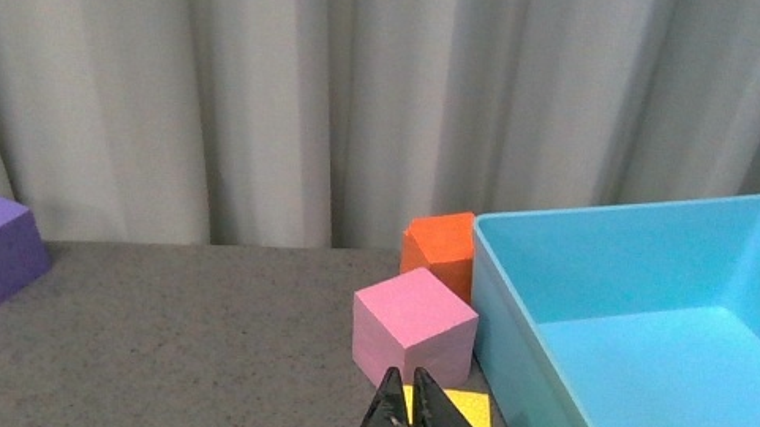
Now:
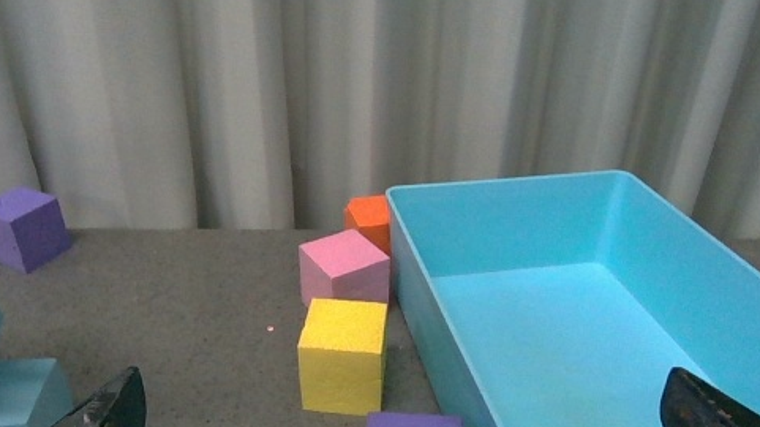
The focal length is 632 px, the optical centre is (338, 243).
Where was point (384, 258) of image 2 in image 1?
[470, 314]
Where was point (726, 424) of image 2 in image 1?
on the gripper
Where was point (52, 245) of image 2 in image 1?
[25, 269]
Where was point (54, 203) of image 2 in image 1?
[27, 215]
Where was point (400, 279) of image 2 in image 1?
[488, 336]
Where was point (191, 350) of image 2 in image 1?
out of view
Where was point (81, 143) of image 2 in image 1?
[63, 136]
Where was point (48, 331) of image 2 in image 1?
[17, 399]
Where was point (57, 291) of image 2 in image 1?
[32, 336]
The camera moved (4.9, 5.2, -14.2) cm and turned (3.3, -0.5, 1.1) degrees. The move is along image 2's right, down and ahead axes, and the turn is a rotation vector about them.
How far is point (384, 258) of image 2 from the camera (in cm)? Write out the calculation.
Same point in image 1: (470, 314)
Lens distortion: small
Corrected for the turn = (470, 314) rotated by (-3.3, 0.5, -1.1) degrees = (479, 349)
Parallax in x = 479 - 384 = 95 px
Pixels from centre = 479 - 338 = 141 px
Depth = (focal length * move right - pixels from centre * move ahead) / parallax = (632 * 4.9 - 141 * (-14.2)) / 95 = (3096.8 - (-2002.2)) / 95 = 5099 / 95 = 53.7 cm
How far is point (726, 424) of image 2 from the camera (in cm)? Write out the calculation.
Same point in image 1: it moves with the camera, so can't triangulate
Estimated depth ≈ 8.4 cm
